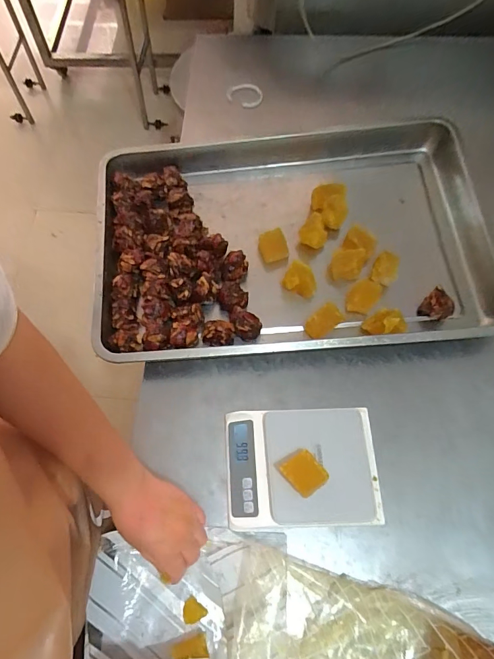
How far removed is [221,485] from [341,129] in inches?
24.04

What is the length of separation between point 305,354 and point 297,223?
23.3 centimetres

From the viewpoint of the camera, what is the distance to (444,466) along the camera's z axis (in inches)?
20.69

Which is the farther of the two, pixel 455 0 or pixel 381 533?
pixel 455 0

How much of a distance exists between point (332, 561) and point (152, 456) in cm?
26.6

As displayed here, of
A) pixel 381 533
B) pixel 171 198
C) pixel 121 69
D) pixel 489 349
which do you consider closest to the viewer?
pixel 381 533

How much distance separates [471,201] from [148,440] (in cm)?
60.8

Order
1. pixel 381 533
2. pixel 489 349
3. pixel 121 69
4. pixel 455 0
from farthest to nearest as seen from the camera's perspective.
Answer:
pixel 121 69, pixel 455 0, pixel 489 349, pixel 381 533

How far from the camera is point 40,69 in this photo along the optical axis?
2.044 metres

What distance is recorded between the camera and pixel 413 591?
1.498 feet

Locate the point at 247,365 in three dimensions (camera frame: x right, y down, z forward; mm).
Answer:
(-3, 56, 581)

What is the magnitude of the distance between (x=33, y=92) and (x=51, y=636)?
261.4 centimetres

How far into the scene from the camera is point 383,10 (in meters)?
1.011

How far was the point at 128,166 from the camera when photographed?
0.712m

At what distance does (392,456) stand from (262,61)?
2.848 ft

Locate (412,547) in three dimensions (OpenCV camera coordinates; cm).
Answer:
(20.3, 27.2, 48.4)

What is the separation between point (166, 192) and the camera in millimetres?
691

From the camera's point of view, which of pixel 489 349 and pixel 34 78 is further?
pixel 34 78

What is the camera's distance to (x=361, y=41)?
2.952ft

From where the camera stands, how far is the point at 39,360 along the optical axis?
0.349 m

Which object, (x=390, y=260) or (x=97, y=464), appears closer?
(x=97, y=464)

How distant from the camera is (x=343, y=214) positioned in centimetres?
67.0

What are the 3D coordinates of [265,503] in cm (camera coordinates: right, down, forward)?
(2.2, 21.8, 47.3)
